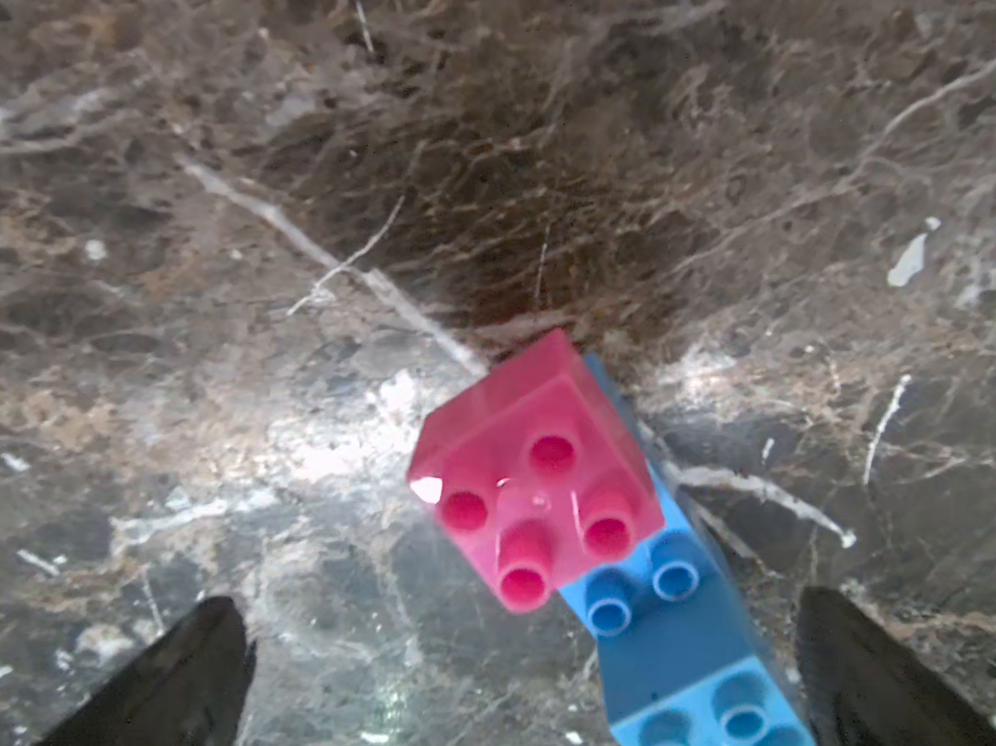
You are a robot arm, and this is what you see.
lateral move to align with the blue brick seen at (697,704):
Right 0.033 m.
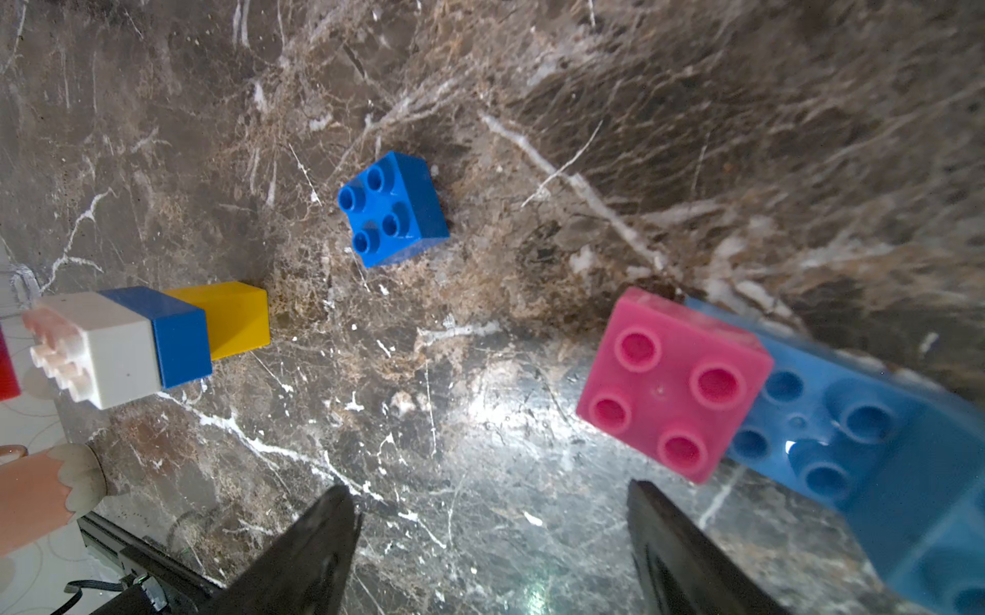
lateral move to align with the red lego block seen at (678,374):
Right 0.041 m.
